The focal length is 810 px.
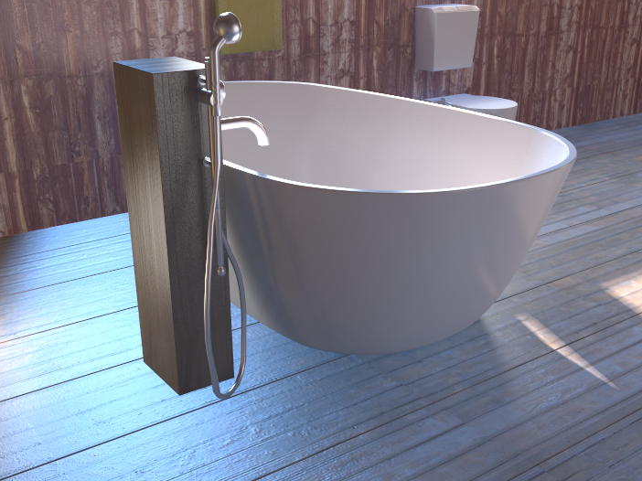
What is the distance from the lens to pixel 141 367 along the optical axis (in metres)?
2.61

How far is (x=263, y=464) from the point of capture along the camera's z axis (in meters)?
2.11

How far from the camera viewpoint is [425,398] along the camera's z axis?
7.92 feet

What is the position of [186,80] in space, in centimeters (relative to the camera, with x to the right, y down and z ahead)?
(-36, -42, 217)

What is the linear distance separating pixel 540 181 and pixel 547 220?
1.70 metres

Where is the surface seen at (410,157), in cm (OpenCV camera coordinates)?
(37, -34, 340)

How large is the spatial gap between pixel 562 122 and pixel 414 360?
12.5 ft

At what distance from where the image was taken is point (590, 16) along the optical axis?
18.9 ft

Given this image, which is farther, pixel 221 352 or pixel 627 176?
pixel 627 176

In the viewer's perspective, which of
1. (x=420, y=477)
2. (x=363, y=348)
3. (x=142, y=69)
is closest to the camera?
(x=420, y=477)

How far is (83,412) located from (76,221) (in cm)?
181

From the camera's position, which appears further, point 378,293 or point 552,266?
point 552,266

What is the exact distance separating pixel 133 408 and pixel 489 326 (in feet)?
4.17

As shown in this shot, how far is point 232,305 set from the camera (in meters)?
3.05

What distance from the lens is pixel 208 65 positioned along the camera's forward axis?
84.1 inches

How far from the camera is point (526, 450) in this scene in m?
2.16

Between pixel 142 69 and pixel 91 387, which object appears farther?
pixel 91 387

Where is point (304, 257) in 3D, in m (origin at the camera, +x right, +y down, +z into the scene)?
(-0.05, 0.05, 2.37)

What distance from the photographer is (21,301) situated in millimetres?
3096

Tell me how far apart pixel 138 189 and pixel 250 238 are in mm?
371

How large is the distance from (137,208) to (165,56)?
1824 millimetres

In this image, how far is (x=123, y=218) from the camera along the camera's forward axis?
13.2 ft

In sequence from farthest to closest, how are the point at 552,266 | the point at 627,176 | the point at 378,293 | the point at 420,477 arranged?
1. the point at 627,176
2. the point at 552,266
3. the point at 378,293
4. the point at 420,477
